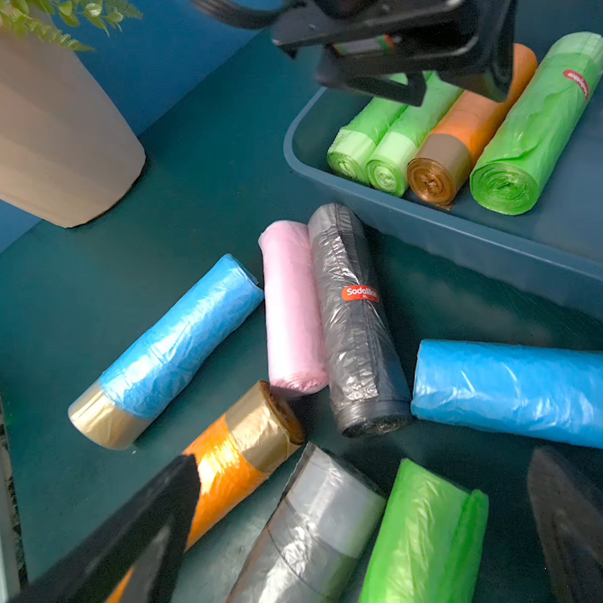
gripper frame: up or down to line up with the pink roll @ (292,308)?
Down
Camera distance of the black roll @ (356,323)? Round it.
Approx. 21 centimeters
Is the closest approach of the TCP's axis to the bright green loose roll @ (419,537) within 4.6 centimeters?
No
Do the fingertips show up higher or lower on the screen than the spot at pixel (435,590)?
Higher
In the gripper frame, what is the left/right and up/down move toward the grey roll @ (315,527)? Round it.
Left: 2 centimeters; down: 8 centimeters
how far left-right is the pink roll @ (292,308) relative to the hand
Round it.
Left: 5 centimeters
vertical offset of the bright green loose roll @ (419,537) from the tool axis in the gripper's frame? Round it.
Down: 7 centimeters
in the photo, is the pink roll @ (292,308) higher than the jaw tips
Yes
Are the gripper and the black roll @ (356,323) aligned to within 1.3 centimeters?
No
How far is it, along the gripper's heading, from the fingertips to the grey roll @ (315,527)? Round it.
Approx. 4 centimeters
